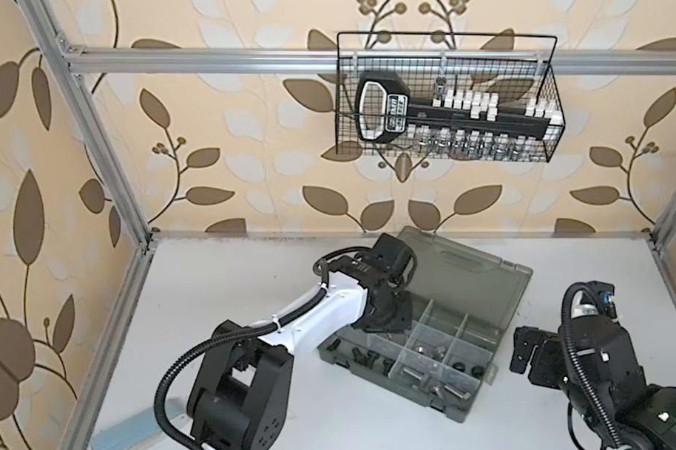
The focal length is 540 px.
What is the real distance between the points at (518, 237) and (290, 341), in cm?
79.9
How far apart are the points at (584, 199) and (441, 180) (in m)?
0.319
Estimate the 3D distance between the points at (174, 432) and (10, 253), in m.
0.510
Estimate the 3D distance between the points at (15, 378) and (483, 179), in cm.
92.6
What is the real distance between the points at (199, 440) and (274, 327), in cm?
15.1
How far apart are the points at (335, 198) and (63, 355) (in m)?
0.608
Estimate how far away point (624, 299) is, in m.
1.123
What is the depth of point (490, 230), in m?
1.255
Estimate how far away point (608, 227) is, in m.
1.253
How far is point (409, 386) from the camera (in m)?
0.961
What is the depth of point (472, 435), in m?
0.938
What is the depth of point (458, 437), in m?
0.933
